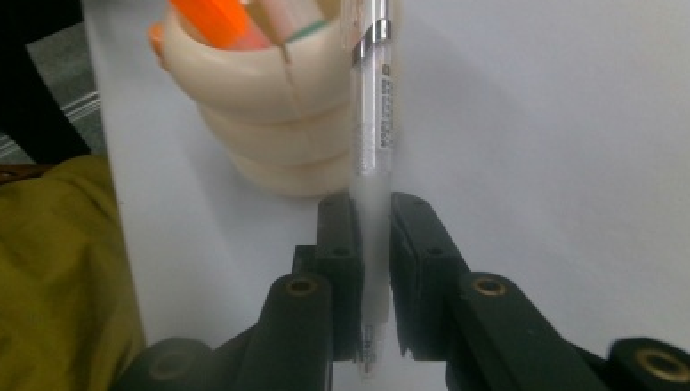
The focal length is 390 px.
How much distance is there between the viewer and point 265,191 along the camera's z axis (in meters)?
0.23

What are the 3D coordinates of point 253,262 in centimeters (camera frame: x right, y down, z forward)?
(-4.9, 3.6, 20.5)

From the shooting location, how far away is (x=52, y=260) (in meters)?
0.28

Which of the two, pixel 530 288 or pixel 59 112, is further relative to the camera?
pixel 59 112

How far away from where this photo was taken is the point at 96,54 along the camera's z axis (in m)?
0.31

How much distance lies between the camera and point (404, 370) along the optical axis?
0.17 metres

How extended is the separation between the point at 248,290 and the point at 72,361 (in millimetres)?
151

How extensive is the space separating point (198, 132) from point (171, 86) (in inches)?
2.11

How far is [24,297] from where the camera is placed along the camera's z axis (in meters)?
0.25

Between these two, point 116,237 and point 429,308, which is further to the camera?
point 116,237

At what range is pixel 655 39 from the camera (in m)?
0.24

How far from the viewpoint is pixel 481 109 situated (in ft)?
0.77

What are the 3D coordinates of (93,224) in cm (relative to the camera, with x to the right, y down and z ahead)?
(-20.8, 2.4, 31.2)

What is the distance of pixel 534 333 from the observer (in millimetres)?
57

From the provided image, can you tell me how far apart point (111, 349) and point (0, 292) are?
0.266 feet

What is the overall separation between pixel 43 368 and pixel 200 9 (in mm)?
254

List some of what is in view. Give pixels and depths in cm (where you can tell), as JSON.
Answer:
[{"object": "olive sleeve", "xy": [40, 290], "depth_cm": 25.5}, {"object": "cream ringed pen holder", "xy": [262, 112], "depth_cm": 15.0}, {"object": "clear pen", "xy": [372, 119]}]

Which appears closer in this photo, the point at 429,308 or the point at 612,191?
the point at 429,308
